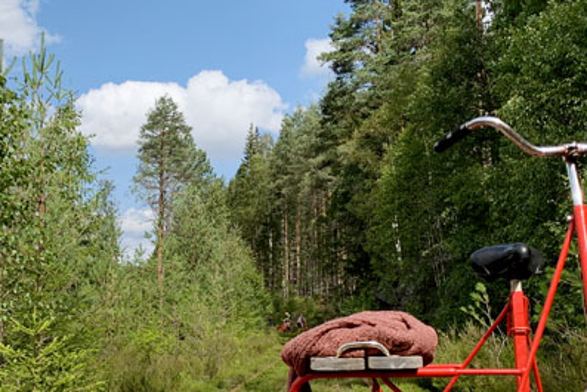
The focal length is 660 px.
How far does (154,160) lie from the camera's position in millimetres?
38803

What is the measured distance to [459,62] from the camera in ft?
80.2

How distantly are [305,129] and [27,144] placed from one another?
47.6 meters

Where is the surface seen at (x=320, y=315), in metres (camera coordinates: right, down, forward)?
(1.77, 8.87, 49.12)

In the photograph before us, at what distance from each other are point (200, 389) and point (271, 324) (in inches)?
1387

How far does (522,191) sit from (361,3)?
31825 millimetres

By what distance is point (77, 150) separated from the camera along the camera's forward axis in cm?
967

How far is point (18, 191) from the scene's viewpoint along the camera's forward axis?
8.60 m

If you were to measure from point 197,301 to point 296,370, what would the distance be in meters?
19.6

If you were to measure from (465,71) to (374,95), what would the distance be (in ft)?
59.1

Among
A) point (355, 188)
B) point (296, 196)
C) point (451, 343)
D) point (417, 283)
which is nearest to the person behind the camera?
point (451, 343)

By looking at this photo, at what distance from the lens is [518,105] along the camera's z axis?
15884 mm

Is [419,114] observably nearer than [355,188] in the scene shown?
Yes

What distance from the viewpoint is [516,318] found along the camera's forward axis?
3.86 metres

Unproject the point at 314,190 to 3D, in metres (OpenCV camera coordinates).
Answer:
(1.49, -0.37, 58.90)

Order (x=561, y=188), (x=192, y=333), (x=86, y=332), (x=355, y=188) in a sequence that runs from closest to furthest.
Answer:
1. (x=86, y=332)
2. (x=561, y=188)
3. (x=192, y=333)
4. (x=355, y=188)

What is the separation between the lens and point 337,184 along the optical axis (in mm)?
47223

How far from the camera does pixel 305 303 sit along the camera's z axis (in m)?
53.6

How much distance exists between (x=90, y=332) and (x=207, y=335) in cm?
1196

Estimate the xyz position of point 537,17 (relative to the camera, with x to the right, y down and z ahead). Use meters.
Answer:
(5.04, -3.74, 15.87)

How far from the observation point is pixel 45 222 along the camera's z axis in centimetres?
866

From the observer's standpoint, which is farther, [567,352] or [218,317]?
[218,317]
